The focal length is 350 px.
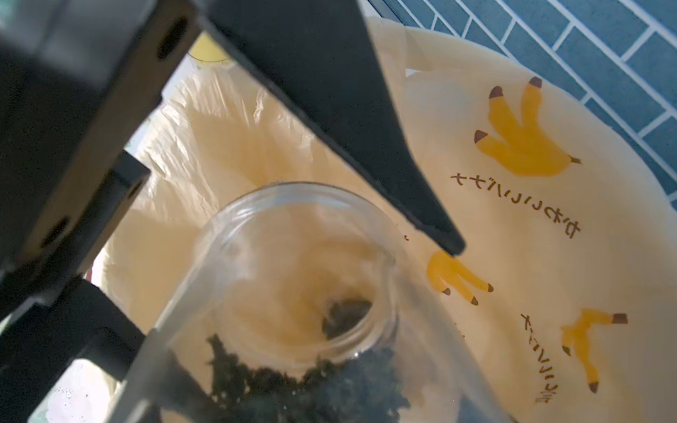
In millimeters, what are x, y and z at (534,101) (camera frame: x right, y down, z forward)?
(105, -56, 208)

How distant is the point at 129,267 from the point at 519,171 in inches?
8.99

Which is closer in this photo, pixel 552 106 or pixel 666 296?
pixel 666 296

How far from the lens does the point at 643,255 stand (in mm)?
182

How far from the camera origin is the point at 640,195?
183 mm

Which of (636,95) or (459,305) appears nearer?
(459,305)

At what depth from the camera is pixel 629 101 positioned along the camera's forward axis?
39.4 centimetres

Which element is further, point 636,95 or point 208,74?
point 636,95

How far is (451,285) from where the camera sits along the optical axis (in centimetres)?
32.0

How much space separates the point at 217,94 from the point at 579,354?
239 millimetres

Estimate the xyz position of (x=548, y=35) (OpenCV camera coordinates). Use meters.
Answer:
(0.234, -0.187, 0.433)

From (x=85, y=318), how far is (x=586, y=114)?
235mm

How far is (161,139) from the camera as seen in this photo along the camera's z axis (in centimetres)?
17.4

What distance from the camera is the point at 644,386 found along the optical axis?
0.169 metres

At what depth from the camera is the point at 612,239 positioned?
0.652ft

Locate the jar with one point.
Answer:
[278,262]

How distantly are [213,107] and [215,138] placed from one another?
16 millimetres

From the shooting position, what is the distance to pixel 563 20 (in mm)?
412
